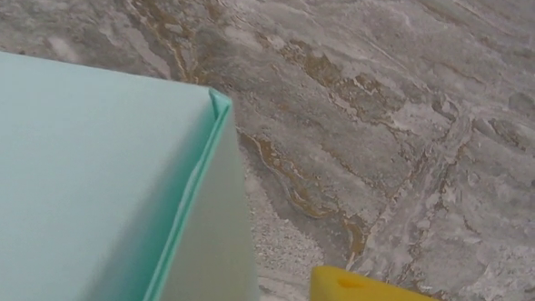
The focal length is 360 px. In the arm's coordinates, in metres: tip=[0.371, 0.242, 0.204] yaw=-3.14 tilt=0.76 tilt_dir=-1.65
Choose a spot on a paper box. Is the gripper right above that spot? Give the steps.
Paper box: pixel (67, 163)
Spot straight below the gripper: (231, 273)
Offset right in the picture ≈ -0.043 m
Offset up in the picture ≈ 0.027 m
Picture right, in the arm's axes = (cos(yaw), sin(yaw)) = (cos(-3.14), sin(-3.14)) = (-1.000, -0.002)
Picture up, in the arm's axes = (-sin(yaw), cos(yaw)) = (0.002, -1.000)
Move = offset right × picture right + offset up × picture up = -0.043 × (-1.000, -0.002) + 0.027 × (0.002, -1.000) = (0.043, -0.027) m
Target = tip + move = (0.371, 0.242) + (0.043, -0.027) = (0.414, 0.215) m
Distance to move = √(0.043² + (-0.027)²) = 0.051 m
Lined up (within 0.02 m)? 0.051 ≥ 0.02, so no
